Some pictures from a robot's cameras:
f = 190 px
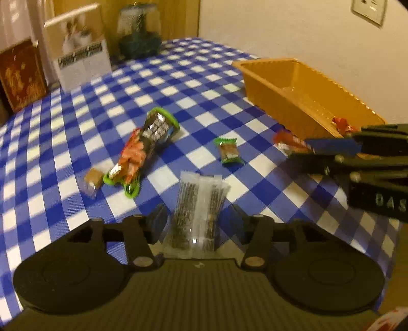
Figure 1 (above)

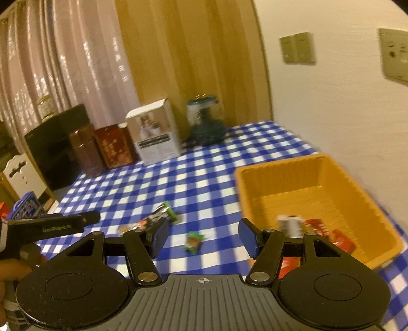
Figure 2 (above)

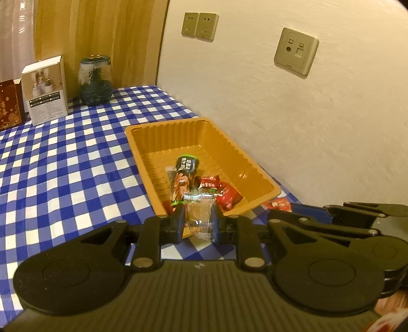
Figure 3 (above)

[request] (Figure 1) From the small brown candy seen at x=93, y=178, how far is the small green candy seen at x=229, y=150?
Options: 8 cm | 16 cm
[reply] 16 cm
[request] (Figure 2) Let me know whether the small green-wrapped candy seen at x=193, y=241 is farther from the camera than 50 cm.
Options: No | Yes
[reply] No
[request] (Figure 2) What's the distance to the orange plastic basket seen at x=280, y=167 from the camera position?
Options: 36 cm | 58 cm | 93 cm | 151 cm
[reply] 36 cm
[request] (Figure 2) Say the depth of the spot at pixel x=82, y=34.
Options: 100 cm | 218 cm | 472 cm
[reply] 100 cm
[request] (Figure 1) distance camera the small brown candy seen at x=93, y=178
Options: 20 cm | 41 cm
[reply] 20 cm
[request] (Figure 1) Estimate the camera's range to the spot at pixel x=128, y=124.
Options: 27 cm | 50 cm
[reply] 27 cm
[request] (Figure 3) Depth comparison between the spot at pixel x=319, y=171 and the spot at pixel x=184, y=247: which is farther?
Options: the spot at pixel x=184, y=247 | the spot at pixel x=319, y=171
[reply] the spot at pixel x=319, y=171
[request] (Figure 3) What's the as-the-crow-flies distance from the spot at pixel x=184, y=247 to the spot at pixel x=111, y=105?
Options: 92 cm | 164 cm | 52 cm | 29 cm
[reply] 52 cm
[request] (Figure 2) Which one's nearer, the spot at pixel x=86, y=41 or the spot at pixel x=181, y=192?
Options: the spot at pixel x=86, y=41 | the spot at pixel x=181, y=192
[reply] the spot at pixel x=181, y=192
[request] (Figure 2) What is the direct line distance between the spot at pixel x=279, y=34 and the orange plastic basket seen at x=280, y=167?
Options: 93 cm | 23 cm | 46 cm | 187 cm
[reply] 46 cm
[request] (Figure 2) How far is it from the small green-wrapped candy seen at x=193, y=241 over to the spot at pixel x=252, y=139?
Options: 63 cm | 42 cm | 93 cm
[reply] 42 cm
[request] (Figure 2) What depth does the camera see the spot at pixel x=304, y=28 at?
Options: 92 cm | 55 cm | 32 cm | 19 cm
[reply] 32 cm
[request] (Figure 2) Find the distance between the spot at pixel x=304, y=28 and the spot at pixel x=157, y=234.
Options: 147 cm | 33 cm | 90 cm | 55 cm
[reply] 55 cm
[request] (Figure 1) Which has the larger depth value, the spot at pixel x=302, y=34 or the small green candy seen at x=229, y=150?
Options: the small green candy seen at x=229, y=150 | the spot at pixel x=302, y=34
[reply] the spot at pixel x=302, y=34
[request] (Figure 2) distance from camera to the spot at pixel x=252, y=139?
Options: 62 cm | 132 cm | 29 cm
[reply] 62 cm
